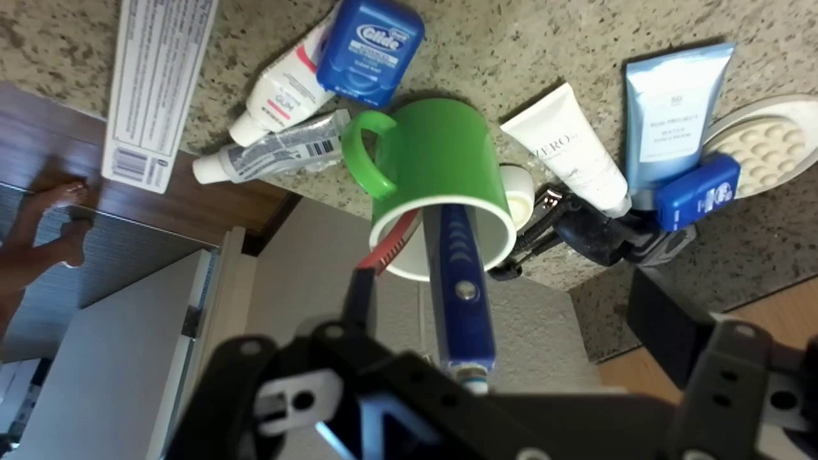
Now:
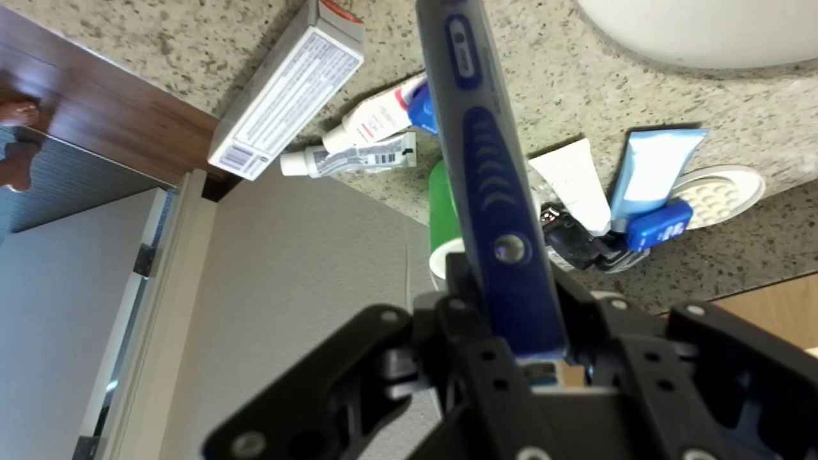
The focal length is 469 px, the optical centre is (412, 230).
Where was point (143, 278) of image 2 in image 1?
[191, 340]
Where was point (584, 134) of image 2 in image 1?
[564, 79]
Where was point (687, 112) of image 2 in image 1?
[700, 22]
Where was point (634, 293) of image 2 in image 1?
[686, 289]
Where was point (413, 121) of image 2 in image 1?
[325, 85]
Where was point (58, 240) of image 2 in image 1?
[117, 311]
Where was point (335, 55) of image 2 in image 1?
out of view
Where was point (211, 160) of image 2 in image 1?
[105, 172]
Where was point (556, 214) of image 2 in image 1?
[558, 197]
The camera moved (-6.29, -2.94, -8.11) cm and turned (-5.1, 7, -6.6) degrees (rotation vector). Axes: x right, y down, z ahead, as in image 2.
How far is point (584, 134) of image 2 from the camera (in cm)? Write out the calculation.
Match in image 1: (564, 79)
Lens distortion: small
With the camera's turn undone = (564, 79) rotated by (5.1, -7, 6.6) degrees = (525, 53)
Parallax in y = 53 − 134 = -81 px
Pixels from centre = 53 − 230 = -177 px
Depth = (focal length × move down − pixels from centre × move ahead) ÷ parallax = (469 × (-2.94) − (-177) × (-8.11)) ÷ (-81) = (-1378.86 − 1435.47) ÷ (-81) = -2814.33 ÷ (-81) = 34.7 cm
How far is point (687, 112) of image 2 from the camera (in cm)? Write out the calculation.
Match in image 1: (700, 22)
Lens distortion: small
With the camera's turn undone = (700, 22) rotated by (5.1, -7, 6.6) degrees = (659, 17)
Parallax in y = 17 − 112 = -95 px
Pixels from centre = 17 − 230 = -213 px
Depth = (focal length × move down − pixels from centre × move ahead) ÷ parallax = (469 × (-2.94) − (-213) × (-8.11)) ÷ (-95) = (-1378.86 − 1727.43) ÷ (-95) = -3106.29 ÷ (-95) = 32.7 cm
